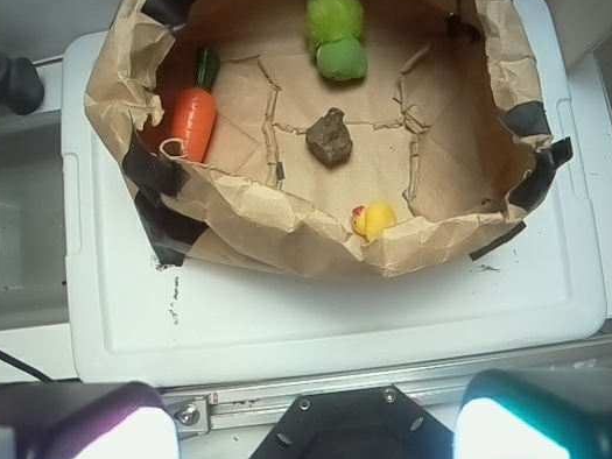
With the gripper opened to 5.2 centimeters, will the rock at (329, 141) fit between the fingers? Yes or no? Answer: yes
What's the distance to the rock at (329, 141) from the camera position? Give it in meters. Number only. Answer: 0.287
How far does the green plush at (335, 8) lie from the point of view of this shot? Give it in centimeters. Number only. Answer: 26.8
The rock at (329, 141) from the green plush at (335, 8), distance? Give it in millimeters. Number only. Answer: 94
